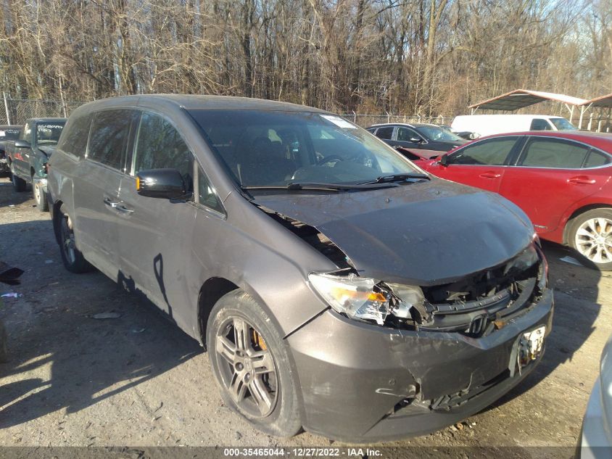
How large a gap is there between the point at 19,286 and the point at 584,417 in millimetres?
4983

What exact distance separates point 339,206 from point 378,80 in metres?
29.9

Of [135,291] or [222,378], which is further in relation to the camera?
[135,291]

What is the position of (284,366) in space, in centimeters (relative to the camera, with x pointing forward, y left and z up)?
(213, 10, -66)

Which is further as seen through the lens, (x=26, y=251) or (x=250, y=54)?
(x=250, y=54)

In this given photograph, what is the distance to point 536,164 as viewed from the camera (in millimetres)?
5818

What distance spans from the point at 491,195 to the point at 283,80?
25.0 metres

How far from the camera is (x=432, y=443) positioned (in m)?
2.41

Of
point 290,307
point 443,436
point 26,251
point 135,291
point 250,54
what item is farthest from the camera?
point 250,54

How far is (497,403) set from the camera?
107 inches

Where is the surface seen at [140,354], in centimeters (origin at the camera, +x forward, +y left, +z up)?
(332, 125, -94)

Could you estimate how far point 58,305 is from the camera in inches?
163

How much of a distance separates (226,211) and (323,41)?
2621 centimetres

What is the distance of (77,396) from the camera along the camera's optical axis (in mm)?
2825

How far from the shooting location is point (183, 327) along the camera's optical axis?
2.96m

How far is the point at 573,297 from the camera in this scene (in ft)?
14.3

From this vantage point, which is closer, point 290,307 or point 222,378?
point 290,307

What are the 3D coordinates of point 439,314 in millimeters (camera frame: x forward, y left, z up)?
(2068, -629, -399)

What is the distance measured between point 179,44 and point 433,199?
19.8 metres

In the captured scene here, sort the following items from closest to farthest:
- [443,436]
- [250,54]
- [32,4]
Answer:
[443,436] < [32,4] < [250,54]

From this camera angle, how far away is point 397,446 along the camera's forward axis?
2406 mm

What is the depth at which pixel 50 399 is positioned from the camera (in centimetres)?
279

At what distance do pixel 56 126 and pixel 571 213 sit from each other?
9.27 metres
